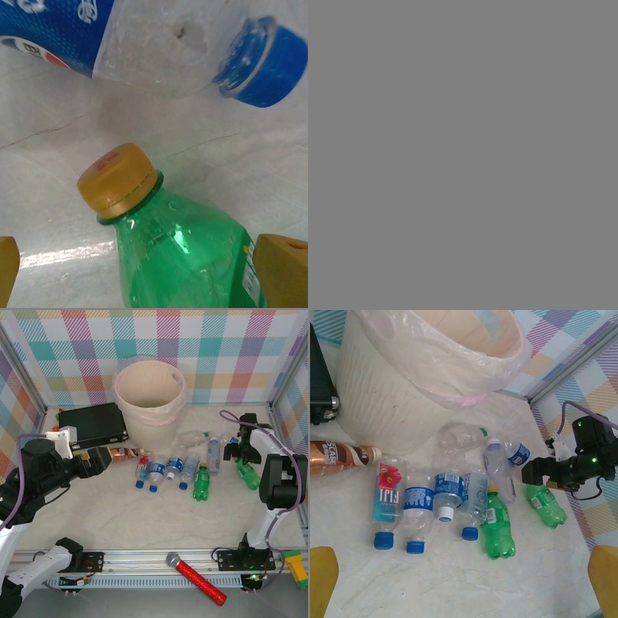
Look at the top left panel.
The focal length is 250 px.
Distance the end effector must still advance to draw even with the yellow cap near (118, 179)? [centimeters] 0.8 centimeters.
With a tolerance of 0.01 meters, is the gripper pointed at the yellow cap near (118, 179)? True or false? False.
